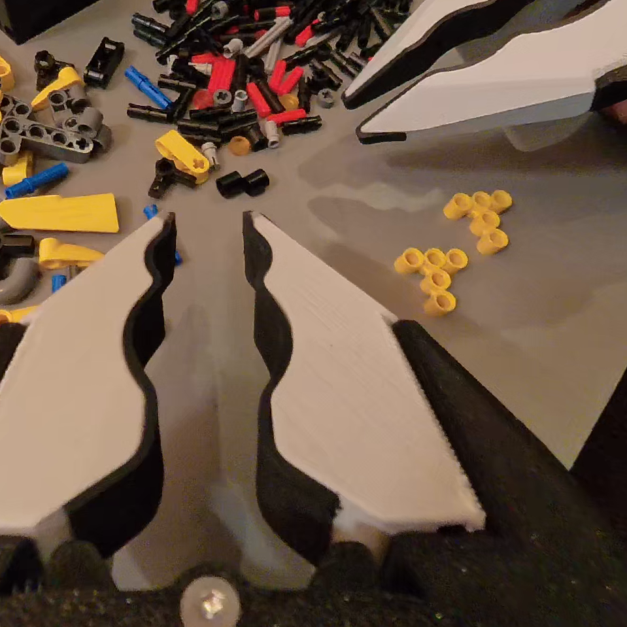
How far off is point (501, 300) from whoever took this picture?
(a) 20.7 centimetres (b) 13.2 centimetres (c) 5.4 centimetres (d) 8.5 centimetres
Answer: a
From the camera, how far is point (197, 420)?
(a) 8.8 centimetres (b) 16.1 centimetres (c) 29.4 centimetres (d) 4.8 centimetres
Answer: b
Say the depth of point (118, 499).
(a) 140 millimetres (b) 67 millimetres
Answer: b
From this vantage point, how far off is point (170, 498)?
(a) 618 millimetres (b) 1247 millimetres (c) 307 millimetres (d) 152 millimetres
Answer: d
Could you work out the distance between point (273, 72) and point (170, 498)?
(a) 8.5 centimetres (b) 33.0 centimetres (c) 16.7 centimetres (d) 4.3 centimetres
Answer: c
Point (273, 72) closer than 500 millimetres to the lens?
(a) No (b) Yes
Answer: b
